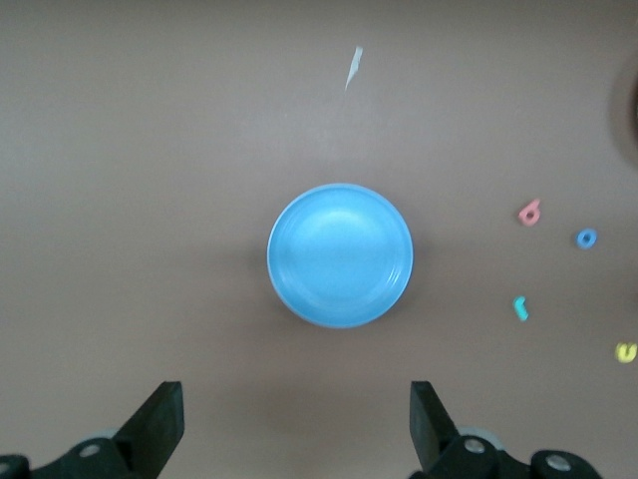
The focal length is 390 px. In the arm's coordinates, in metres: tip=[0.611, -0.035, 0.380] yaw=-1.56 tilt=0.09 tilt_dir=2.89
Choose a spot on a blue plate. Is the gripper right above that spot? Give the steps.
Blue plate: pixel (340, 244)
Spot straight below the gripper: (321, 241)
Offset right in the image ≈ 0.027 m
Offset up in the image ≈ -0.004 m
Image right, in the arm's axes = (cos(yaw), sin(yaw)) = (cos(-1.56), sin(-1.56)) = (0.011, -1.000)
Image up, in the arm's axes = (-sin(yaw), cos(yaw)) = (1.000, 0.011)
Move = offset right × image right + offset up × image up = 0.027 × (0.011, -1.000) + (-0.004) × (1.000, 0.011) = (-0.004, -0.027) m
New position = tip + move = (0.611, -0.035) + (-0.004, -0.027) = (0.607, -0.062) m
Length of the move = √((-0.004)² + (-0.027)²) = 0.027 m
Lined up (within 0.02 m)? 0.027 ≥ 0.02, so no
